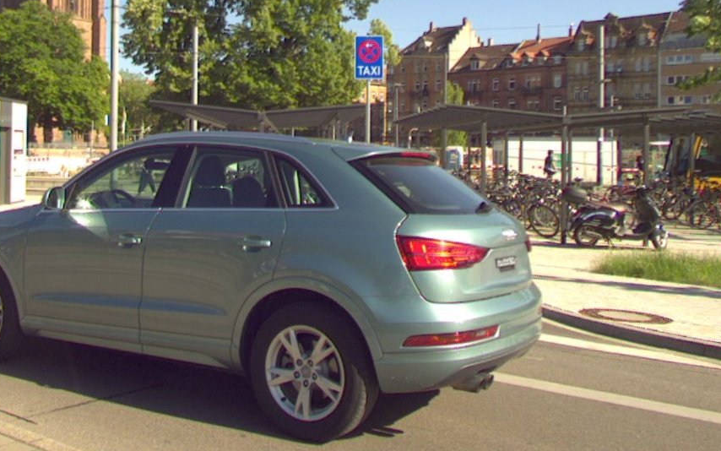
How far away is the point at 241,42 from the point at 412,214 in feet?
178

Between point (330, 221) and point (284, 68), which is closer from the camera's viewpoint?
point (330, 221)

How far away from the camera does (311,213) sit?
4.50 meters

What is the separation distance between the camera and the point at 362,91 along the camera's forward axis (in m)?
60.9

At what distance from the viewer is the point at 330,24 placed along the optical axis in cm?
5779

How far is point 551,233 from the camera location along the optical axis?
4181mm

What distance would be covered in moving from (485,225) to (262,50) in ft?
199

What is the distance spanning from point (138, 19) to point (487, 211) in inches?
2374

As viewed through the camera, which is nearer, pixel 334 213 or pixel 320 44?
pixel 334 213

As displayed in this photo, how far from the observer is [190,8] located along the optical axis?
202 ft

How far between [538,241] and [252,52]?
5643 centimetres

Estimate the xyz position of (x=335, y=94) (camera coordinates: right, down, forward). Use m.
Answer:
(-1.76, -8.73, 58.06)

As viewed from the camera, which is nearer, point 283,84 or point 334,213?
point 334,213

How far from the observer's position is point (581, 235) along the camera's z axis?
4275mm

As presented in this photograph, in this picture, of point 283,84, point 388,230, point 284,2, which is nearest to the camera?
point 388,230

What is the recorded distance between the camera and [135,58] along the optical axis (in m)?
60.4

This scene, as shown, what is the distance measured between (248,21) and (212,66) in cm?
985

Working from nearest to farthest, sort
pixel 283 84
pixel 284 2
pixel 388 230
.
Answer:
pixel 388 230 < pixel 283 84 < pixel 284 2

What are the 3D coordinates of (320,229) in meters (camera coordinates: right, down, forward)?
(-0.21, 0.02, 4.36)

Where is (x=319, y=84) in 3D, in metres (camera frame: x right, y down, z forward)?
(-2.81, -9.36, 57.42)

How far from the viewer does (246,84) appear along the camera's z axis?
188 ft

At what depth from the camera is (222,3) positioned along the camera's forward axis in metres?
63.9

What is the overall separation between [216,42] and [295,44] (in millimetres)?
5941
